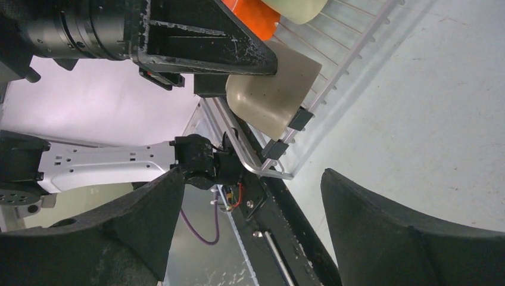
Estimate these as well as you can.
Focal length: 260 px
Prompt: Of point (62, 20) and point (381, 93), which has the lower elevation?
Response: Point (381, 93).

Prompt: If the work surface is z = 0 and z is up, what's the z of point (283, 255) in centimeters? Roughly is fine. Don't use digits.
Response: Zero centimetres.

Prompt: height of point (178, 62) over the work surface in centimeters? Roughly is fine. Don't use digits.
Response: Twenty-seven centimetres.

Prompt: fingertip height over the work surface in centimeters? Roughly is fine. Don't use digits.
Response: Twenty-three centimetres.

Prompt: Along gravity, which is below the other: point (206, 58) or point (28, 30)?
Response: Point (206, 58).

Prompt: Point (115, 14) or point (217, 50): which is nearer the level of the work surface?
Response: Point (217, 50).

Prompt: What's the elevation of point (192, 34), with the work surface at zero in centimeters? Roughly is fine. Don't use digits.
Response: Twenty-seven centimetres.

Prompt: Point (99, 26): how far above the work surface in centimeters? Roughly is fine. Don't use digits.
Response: Thirty-one centimetres.

